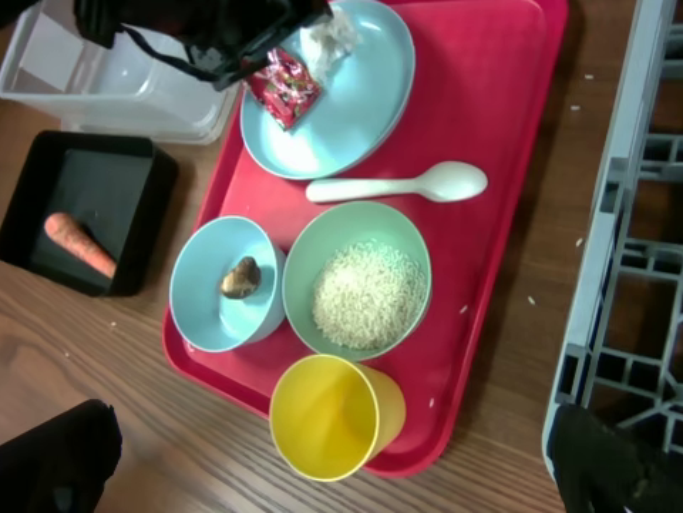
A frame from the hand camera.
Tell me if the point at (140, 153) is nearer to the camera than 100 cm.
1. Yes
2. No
1
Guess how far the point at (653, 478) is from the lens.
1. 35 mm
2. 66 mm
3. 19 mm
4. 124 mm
2
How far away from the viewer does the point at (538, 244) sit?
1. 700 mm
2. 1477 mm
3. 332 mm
3
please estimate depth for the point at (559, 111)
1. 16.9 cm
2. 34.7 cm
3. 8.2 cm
2
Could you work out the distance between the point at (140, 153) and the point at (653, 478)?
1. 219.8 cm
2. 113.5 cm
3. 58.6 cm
3
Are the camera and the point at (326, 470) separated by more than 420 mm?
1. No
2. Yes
1
